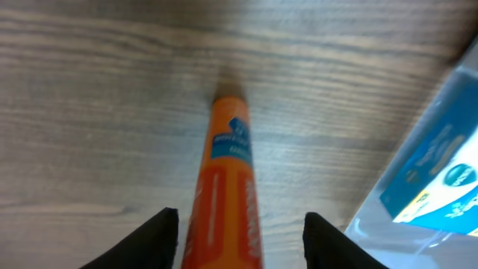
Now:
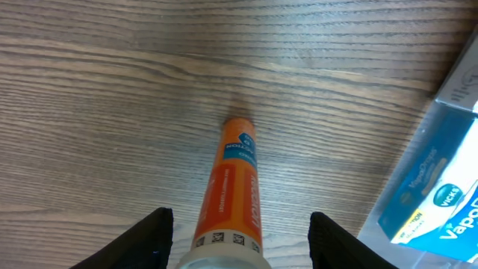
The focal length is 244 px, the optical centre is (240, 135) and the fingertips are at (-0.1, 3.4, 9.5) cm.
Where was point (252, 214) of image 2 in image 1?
[249, 239]
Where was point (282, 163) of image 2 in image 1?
[280, 143]
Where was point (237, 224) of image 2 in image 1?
[231, 261]
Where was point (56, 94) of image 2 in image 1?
[4, 76]
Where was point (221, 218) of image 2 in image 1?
[210, 256]
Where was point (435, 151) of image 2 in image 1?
[450, 127]
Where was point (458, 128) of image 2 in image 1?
out of view
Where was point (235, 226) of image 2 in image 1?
[228, 265]
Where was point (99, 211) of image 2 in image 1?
[82, 200]
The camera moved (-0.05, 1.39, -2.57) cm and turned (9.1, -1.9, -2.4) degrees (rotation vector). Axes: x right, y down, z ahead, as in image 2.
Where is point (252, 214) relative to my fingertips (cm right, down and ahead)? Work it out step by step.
Match in image 1: (249, 239)
Lens distortion: small
With the camera's turn undone = (249, 239) rotated by (-9.1, 1.9, 2.4) degrees = (253, 289)
Disparity in y = 289 - 214 = 75 px
Pixels from centre = 289 - 135 = 154 px
Depth = (focal length · move down - pixels from centre · move ahead) / disparity = (244 · 1.39 - 154 · (-2.57)) / 75 = (339.16 - (-395.78)) / 75 = 734.94 / 75 = 9.8 cm
Right of the camera = (x - centre x) · depth / focal length = (252 - 240) · 9.8 / 244 = 0.5 cm
Down from the camera = (y - centre y) · depth / focal length = (214 - 135) · 9.8 / 244 = 3.2 cm
Offset = (right, down, depth) - fingertips = (0.5, 3.2, 9.8) - (-0.1, 3.4, 9.5) = (0.6, -0.2, 0.3) cm
Between the fingers? yes
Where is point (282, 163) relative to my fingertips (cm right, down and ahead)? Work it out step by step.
Match in image 1: (280, 143)
Lens distortion: small
With the camera's turn undone = (280, 143) rotated by (-9.1, 1.9, 2.4) degrees = (288, 184)
Disparity in y = 184 - 163 = 21 px
Pixels from centre = 184 - 135 = 49 px
Depth = (focal length · move down - pixels from centre · move ahead) / disparity = (244 · 1.39 - 49 · (-2.57)) / 21 = (339.16 - (-125.93)) / 21 = 465.09 / 21 = 22.1 cm
Right of the camera = (x - centre x) · depth / focal length = (282 - 240) · 22.1 / 244 = 3.8 cm
Down from the camera = (y - centre y) · depth / focal length = (163 - 135) · 22.1 / 244 = 2.5 cm
Offset = (right, down, depth) - fingertips = (3.8, 2.5, 22.1) - (-0.1, 3.4, 9.5) = (3.9, -0.9, 12.6) cm
Between the fingers? no
